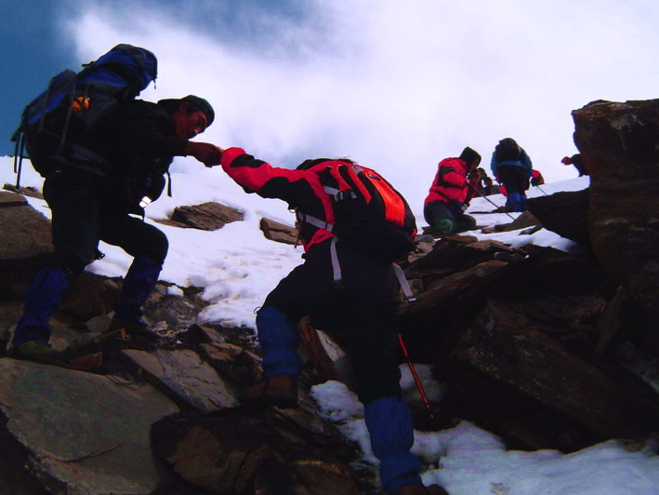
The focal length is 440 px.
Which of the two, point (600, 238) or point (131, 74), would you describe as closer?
point (600, 238)

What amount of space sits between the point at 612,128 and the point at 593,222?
837 millimetres

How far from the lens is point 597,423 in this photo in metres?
3.06

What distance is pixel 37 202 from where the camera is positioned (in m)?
8.20

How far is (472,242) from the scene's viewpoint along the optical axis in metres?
5.50

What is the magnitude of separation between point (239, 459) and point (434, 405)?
73.8 inches

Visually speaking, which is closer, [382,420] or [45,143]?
[382,420]

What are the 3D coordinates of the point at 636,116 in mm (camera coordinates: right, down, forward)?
(2571, -1094, 3650)

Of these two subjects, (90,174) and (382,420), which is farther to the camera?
(90,174)

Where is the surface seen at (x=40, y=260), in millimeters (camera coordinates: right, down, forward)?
(-3097, 145, 4710)

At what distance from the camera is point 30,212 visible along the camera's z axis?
5285 millimetres

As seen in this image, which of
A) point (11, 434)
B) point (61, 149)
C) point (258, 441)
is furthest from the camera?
point (61, 149)

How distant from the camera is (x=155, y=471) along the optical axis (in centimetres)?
282

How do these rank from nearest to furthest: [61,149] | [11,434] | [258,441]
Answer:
[11,434] → [258,441] → [61,149]

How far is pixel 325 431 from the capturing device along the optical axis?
11.8ft

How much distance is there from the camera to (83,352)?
12.9 feet

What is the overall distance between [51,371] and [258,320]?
151cm

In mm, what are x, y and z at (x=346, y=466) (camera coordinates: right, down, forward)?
(124, 1628, 3249)

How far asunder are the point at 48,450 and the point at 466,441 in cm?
291

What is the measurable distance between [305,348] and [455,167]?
7.77m

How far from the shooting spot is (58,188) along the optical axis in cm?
382

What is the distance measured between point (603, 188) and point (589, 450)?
2.12m

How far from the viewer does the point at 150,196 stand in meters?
4.48
